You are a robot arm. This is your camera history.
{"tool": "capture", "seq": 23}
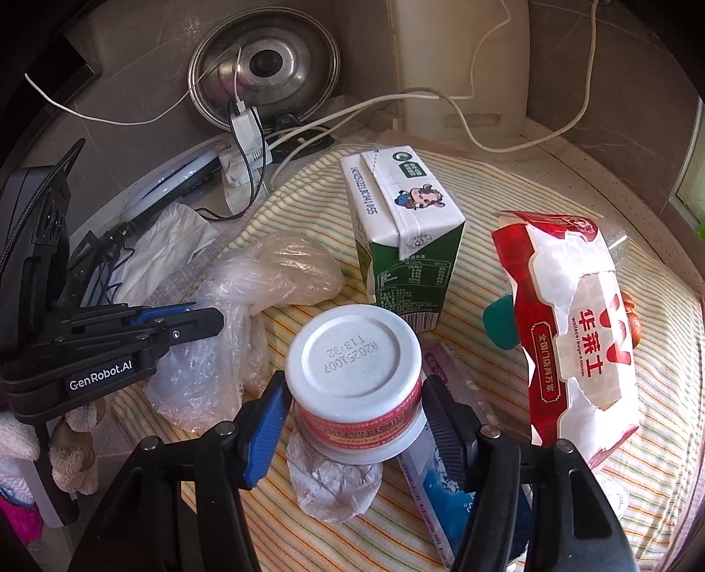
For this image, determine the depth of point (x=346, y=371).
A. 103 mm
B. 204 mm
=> A
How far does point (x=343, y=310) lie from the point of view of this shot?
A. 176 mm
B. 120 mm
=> B
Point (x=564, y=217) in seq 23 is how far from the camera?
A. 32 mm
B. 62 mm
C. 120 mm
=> C
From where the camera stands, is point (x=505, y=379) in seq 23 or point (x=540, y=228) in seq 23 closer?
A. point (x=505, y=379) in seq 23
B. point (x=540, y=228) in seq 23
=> B
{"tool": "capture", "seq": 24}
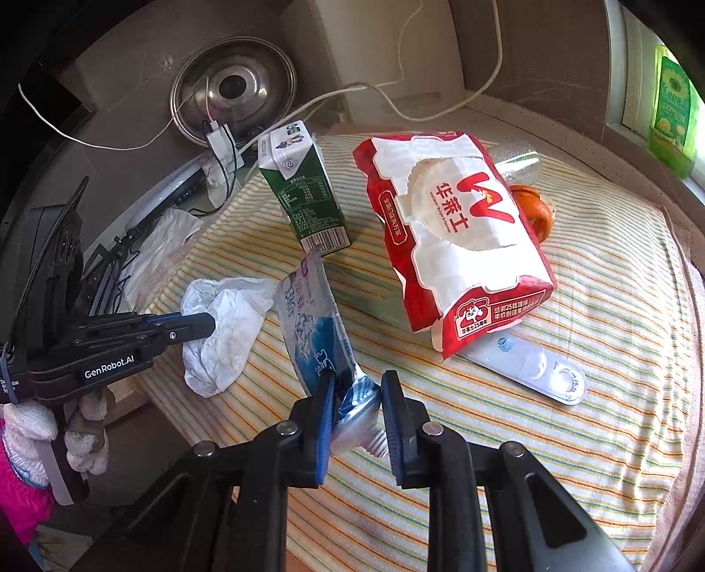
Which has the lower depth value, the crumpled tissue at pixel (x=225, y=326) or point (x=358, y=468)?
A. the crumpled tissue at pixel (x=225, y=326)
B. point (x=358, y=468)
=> B
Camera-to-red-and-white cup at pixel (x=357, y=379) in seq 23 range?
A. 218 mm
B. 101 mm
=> B
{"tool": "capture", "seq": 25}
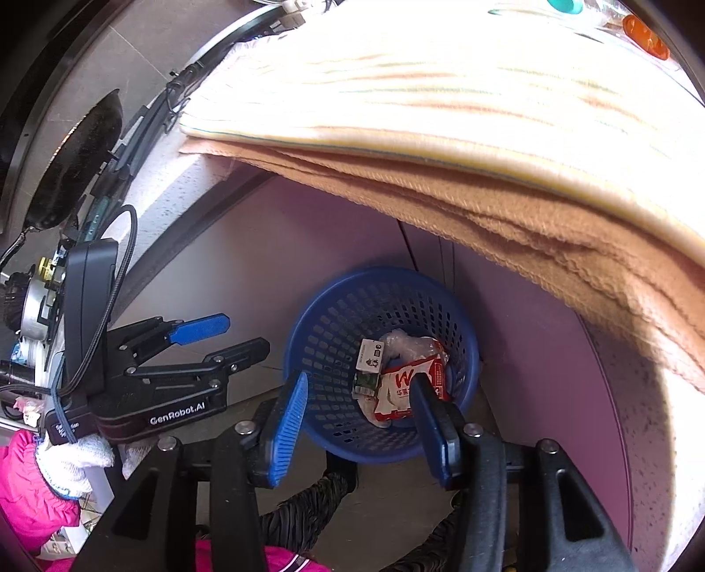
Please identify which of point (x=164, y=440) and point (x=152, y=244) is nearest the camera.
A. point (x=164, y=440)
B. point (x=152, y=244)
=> A
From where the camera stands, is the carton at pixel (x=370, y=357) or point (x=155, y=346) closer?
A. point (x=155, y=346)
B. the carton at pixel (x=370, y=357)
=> A
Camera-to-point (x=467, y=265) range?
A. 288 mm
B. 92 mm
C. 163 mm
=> A
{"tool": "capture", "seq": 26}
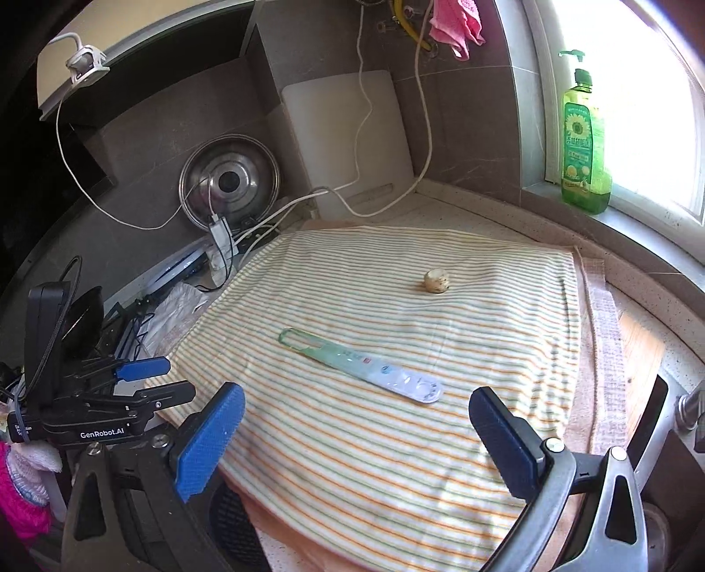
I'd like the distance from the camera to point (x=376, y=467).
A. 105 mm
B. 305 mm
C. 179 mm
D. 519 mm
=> C
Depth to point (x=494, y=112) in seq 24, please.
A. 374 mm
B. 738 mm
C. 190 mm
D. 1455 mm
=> A
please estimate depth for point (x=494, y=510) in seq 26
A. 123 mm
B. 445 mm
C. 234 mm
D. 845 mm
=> A
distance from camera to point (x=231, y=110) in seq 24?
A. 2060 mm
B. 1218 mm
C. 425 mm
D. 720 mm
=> C
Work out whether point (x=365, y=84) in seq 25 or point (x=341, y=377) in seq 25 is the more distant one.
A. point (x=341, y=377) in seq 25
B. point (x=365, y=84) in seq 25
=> A
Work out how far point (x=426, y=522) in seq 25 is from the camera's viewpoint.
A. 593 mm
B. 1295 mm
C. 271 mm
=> A
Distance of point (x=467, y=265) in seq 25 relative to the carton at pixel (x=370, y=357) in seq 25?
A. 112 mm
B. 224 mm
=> B
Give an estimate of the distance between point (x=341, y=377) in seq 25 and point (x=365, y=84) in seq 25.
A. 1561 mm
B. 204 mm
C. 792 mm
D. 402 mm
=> D
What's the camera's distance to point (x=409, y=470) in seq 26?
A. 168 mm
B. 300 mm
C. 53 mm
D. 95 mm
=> A
